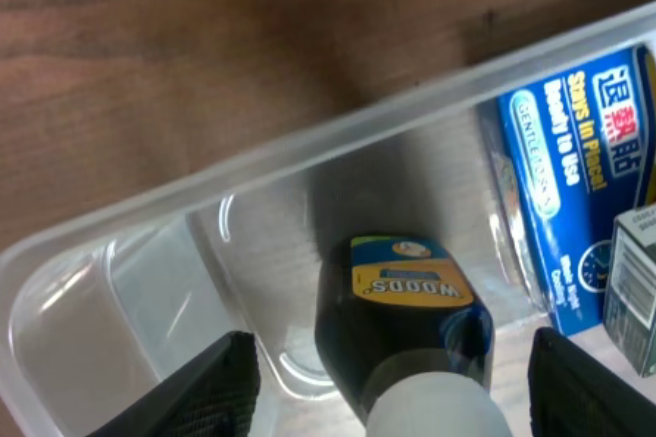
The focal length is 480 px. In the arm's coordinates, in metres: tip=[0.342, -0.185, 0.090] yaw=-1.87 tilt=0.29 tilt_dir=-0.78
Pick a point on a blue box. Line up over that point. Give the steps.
Blue box: pixel (581, 118)
Spot straight below the gripper: (355, 264)
Offset right in the picture ≈ 0.076 m
Offset up in the picture ≈ 0.042 m
Picture right, in the arm's axes = (cos(yaw), sin(yaw)) = (cos(-1.87), sin(-1.87)) = (-0.295, -0.956)
Picture up, in the arm's axes = (-sin(yaw), cos(yaw)) = (0.956, -0.295)
Move = offset right × picture right + offset up × picture up = 0.076 × (-0.295, -0.956) + 0.042 × (0.956, -0.295) = (0.018, -0.085) m
Target = tip + move = (0.342, -0.185) + (0.018, -0.085) = (0.360, -0.270) m
Length of the move = √(0.018² + (-0.085)²) = 0.087 m
Already lined up (within 0.02 m)? 0.087 ≥ 0.02, so no
